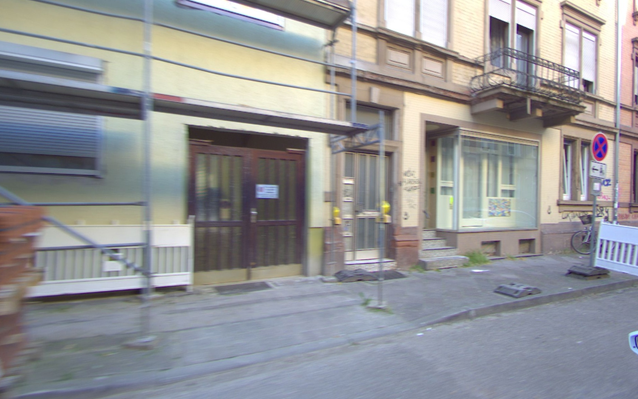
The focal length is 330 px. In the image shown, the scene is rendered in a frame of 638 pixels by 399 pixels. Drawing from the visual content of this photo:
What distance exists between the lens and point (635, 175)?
12831 mm

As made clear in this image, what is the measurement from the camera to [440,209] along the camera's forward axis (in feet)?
29.2

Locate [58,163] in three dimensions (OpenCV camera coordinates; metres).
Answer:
(-3.64, -0.48, 4.69)

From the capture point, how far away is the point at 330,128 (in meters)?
5.49

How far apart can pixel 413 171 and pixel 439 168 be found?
177 centimetres

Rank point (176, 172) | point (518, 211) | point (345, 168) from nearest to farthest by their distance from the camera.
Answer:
point (176, 172)
point (345, 168)
point (518, 211)

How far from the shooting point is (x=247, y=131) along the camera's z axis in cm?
598

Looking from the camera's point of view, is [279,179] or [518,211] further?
[518,211]

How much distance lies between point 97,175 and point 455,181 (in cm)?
739

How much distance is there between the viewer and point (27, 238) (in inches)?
107

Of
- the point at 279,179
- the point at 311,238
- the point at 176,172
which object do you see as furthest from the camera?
the point at 279,179

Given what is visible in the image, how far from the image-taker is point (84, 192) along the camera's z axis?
479 centimetres

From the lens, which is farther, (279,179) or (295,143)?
(279,179)

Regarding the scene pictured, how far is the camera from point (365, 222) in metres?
7.38

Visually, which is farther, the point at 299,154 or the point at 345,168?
the point at 345,168

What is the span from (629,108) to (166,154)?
15.7 meters

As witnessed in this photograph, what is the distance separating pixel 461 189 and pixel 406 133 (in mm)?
3125

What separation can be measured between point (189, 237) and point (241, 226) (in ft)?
2.90

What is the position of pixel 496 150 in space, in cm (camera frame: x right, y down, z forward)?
(527, -141, 991)

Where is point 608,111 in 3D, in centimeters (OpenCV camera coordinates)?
(1021, -296, 1172)

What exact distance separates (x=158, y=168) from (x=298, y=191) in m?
2.48

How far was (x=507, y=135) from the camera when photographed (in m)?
9.05

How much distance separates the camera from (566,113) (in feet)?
34.3
